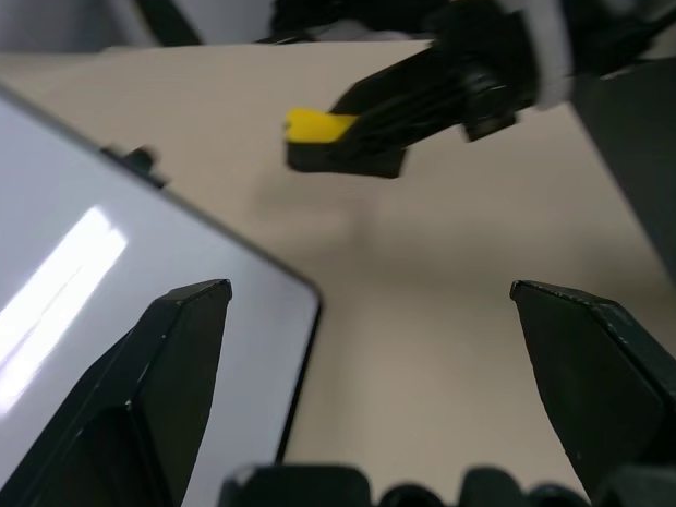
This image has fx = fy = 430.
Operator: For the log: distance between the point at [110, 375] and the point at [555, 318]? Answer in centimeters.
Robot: around 8.1 cm
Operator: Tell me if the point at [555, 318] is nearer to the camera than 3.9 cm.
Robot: no
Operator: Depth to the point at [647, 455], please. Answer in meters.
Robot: around 0.062 m
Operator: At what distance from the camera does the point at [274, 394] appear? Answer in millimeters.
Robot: around 199 mm
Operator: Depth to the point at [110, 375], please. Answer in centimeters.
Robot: around 6.2 cm
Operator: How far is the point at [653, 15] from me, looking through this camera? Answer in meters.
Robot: around 0.173 m
